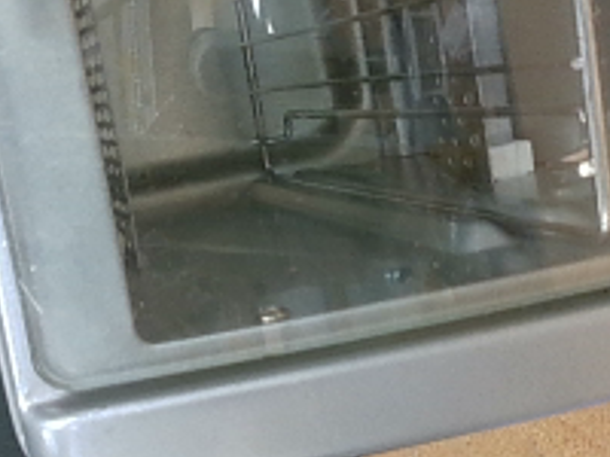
What's the distance from my viewpoint to point <10, 214>?
around 16.2 cm
Depth reading at point <428, 236>?
around 22.2 cm
Find the distance between point <1, 345> and the camera.
around 17.1 cm
Depth check: which is nearer the camera, point <361, 41> or point <71, 351>?
point <71, 351>
What's the camera's distance to point <221, 105>?
around 38.5 cm
How far into the scene is point <154, 80>, counting from the camera?
around 37.5 cm
